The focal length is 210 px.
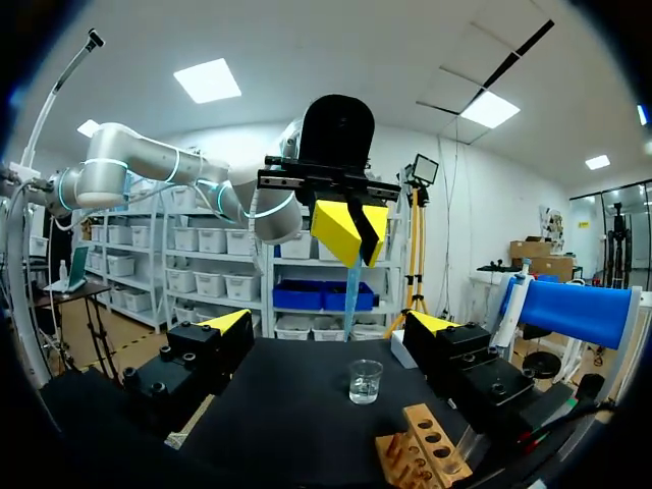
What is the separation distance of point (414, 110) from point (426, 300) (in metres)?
2.24

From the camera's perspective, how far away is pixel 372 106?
6.774 feet

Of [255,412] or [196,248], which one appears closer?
[255,412]

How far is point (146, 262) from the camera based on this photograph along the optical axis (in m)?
2.18

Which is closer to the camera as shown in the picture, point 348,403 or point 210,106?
point 348,403

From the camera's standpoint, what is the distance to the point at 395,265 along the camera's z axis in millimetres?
1794

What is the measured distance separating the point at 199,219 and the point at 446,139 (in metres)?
3.43

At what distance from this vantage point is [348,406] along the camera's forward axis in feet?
1.07

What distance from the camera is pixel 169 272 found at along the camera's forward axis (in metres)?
1.68

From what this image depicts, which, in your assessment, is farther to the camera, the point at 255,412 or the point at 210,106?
the point at 210,106

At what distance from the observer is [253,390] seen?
0.36 m

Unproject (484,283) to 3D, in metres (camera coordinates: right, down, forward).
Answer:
(1.646, 0.489, 1.830)

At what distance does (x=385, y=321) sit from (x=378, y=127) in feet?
7.66

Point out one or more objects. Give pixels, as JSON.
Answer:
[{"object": "pipette", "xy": [350, 283]}]

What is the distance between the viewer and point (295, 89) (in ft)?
5.93

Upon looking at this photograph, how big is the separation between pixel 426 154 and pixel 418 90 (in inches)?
38.00

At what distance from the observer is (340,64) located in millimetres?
1439

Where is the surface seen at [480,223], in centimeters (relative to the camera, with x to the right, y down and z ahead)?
(207.7, -19.9, 245.1)
